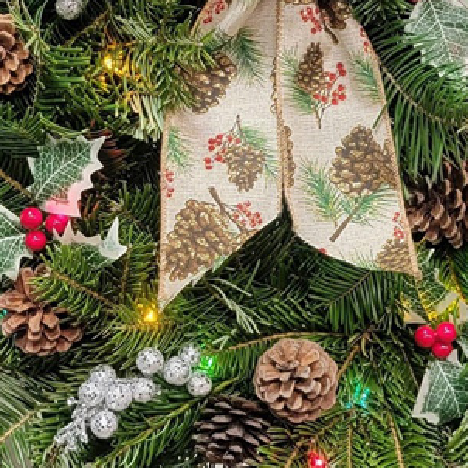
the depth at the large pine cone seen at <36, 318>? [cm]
77.9
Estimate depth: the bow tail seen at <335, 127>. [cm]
77.5
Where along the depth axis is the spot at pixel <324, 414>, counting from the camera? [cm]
79.7
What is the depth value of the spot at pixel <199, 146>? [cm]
77.5
